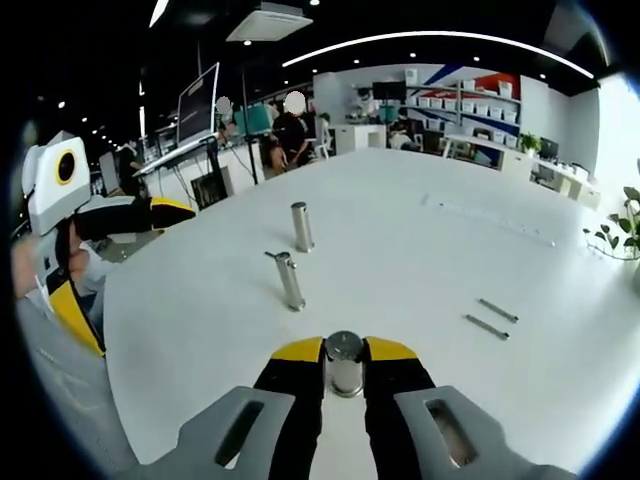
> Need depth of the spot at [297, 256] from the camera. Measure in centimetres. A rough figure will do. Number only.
27
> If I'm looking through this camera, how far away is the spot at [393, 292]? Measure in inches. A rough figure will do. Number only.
8
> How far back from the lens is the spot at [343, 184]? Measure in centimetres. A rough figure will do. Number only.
50
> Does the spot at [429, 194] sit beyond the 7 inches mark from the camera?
yes
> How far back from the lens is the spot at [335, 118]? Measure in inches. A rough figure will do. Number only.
202
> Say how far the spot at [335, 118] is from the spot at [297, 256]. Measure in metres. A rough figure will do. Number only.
5.99
